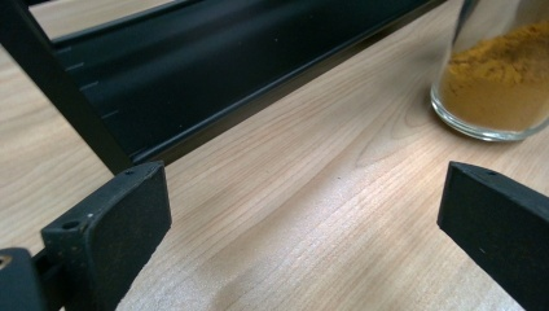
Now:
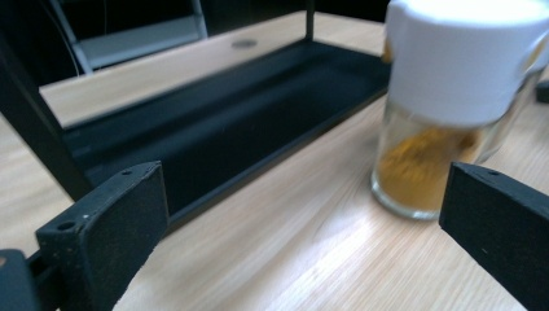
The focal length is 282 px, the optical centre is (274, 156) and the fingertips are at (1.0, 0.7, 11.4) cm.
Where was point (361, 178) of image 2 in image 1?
[414, 96]
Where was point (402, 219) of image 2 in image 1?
[471, 142]
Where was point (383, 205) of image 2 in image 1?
[447, 125]
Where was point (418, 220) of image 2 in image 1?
[493, 143]
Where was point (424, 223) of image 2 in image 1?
[501, 146]
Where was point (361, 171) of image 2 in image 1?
[413, 89]
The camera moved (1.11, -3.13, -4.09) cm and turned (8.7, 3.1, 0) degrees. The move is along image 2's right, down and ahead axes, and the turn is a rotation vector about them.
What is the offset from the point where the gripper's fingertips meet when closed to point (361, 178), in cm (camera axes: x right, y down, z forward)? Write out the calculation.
Match in image 1: (414, 96)
Lens distortion: small
Corrected for the turn = (414, 96) rotated by (-8.7, -3.1, 0) degrees = (393, 141)
Disparity in y = 141 - 178 = -37 px
Pixels from centre = 141 - 156 = -15 px
Depth = (focal length * move down - pixels from centre * move ahead) / disparity = (282 * (-3.13) - (-15) * (-4.09)) / (-37) = (-882.66 - 61.35) / (-37) = -944.01 / (-37) = 25.5 cm
Right of the camera = (x - centre x) * depth / focal length = (361 - 274) * 25.5 / 282 = 7.9 cm
Down from the camera = (y - centre y) * depth / focal length = (178 - 156) * 25.5 / 282 = 2.0 cm
Offset = (right, down, depth) - fingertips = (7.9, 2.0, 25.5) - (1.0, 0.7, 11.4) = (6.9, 1.3, 14.1) cm
Is that point where the fingertips would close? no
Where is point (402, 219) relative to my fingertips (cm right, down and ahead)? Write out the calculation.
Match in image 1: (471, 142)
Lens distortion: small
Corrected for the turn = (471, 142) rotated by (-8.7, -3.1, 0) degrees = (450, 185)
Disparity in x = 450 - 402 = 48 px
Pixels from centre = 450 - 274 = 176 px
Depth = (focal length * move right - pixels from centre * move ahead) / disparity = (282 * 1.11 - 176 * (-4.09)) / 48 = (313.02 - (-719.84)) / 48 = 1032.86 / 48 = 21.5 cm
Right of the camera = (x - centre x) * depth / focal length = (402 - 274) * 21.5 / 282 = 9.8 cm
Down from the camera = (y - centre y) * depth / focal length = (219 - 156) * 21.5 / 282 = 4.8 cm
Offset = (right, down, depth) - fingertips = (9.8, 4.8, 21.5) - (1.0, 0.7, 11.4) = (8.8, 4.1, 10.1) cm
Is that point where the fingertips would close? no
